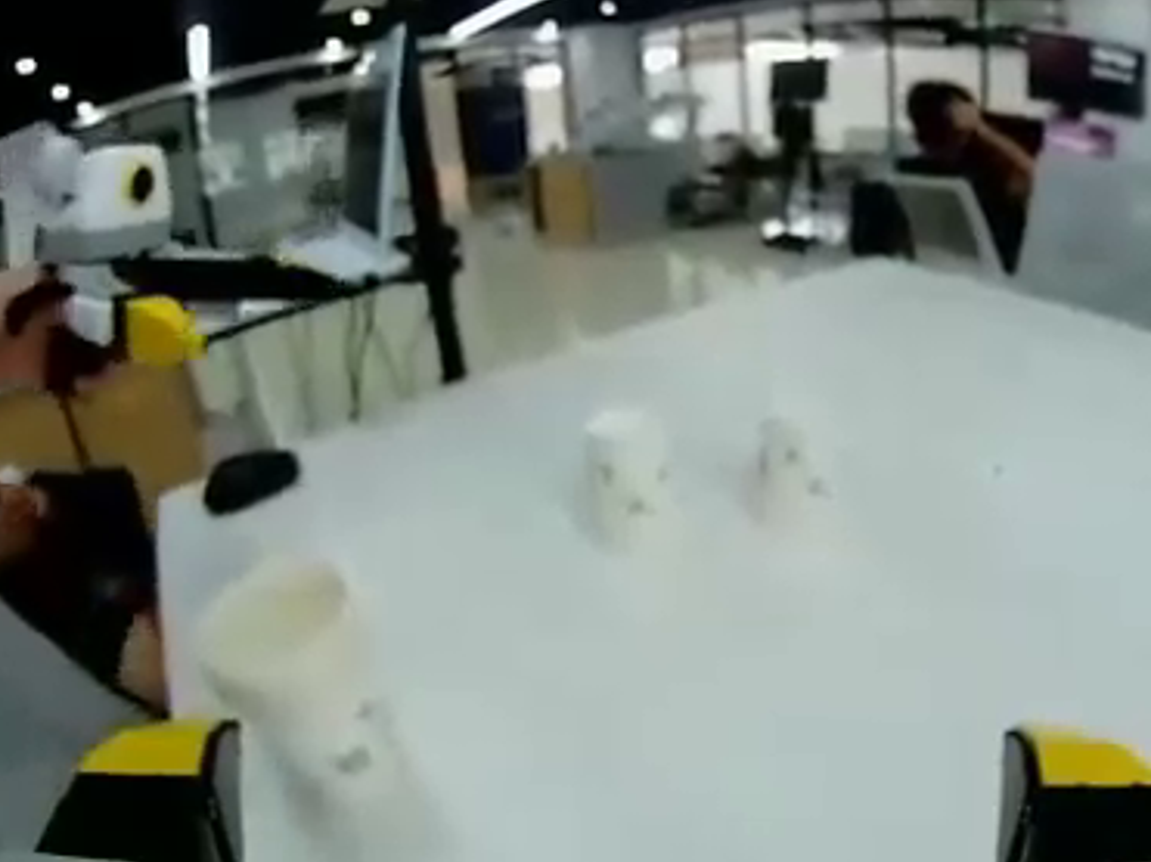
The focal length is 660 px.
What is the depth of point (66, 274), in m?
0.25
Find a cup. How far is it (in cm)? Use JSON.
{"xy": [631, 503], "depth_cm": 40.7}
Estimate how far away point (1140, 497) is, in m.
0.41
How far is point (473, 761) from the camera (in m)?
0.28
